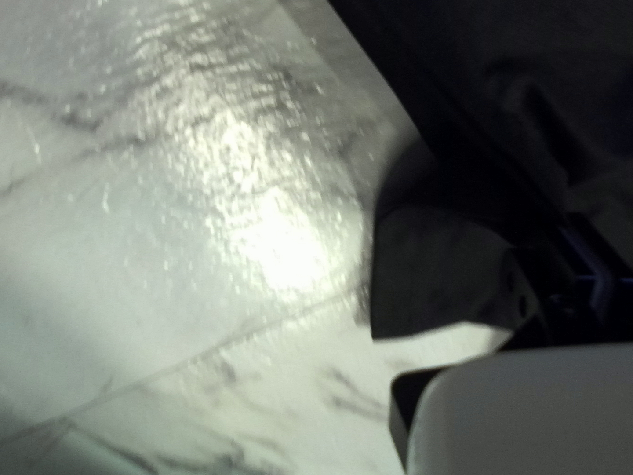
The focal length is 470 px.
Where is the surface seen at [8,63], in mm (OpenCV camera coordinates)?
(-91, -52, 151)

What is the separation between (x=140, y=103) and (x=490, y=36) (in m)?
0.115

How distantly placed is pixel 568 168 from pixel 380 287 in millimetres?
90

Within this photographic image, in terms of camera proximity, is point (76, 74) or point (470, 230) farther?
point (470, 230)

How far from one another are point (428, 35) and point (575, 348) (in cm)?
11.1

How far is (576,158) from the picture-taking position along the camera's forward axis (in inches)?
6.67

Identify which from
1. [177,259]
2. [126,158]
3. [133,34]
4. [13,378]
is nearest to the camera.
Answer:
[133,34]

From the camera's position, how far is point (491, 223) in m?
0.179

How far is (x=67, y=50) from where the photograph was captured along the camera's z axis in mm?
149

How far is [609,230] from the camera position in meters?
0.191

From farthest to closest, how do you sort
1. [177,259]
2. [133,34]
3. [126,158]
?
[177,259] > [126,158] > [133,34]

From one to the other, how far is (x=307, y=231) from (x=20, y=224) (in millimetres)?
106

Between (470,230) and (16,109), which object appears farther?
(470,230)

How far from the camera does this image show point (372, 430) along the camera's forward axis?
0.942 ft

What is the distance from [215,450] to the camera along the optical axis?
11.26 inches

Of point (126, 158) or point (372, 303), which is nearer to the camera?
point (126, 158)

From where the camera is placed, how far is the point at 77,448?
0.275 metres

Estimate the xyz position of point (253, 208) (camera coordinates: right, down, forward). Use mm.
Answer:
(-24, -11, 187)

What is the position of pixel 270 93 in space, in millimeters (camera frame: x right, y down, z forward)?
(-15, -48, 160)

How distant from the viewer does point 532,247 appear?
0.450 feet

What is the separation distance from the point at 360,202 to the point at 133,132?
0.085 meters

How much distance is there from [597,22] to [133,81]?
0.150 meters

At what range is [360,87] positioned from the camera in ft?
0.527
